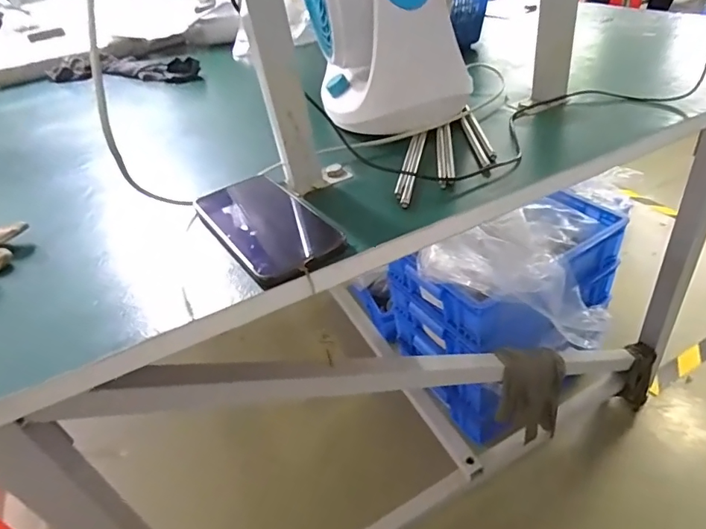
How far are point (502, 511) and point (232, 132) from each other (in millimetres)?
938

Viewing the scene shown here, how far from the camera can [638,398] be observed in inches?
39.24

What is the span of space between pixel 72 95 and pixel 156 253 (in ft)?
1.18

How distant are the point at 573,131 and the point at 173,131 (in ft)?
2.25

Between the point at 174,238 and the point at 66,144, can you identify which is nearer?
the point at 66,144

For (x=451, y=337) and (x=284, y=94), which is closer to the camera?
(x=284, y=94)

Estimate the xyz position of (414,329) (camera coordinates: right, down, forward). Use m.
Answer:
(0.139, 0.145, 1.046)

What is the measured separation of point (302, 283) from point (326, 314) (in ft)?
3.06

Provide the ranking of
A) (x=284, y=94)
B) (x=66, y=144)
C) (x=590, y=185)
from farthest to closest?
1. (x=590, y=185)
2. (x=66, y=144)
3. (x=284, y=94)

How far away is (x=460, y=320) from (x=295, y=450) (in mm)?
567

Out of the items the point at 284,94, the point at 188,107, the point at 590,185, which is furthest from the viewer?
the point at 590,185

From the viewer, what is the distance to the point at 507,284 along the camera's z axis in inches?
32.60

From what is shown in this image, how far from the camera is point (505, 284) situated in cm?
82.8

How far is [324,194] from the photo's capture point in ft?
1.52

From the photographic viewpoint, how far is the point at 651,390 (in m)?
1.04

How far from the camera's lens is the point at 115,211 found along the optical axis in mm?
867

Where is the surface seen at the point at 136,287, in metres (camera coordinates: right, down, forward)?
(-0.427, 0.047, 0.973)

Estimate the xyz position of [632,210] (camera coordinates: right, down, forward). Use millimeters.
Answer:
(941, -181, 1527)

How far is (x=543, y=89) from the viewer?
22.03 inches

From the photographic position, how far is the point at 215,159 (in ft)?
3.27

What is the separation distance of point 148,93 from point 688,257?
1.02 metres

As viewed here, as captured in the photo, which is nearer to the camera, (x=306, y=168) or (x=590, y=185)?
(x=306, y=168)

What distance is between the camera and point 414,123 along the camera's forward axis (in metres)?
0.52
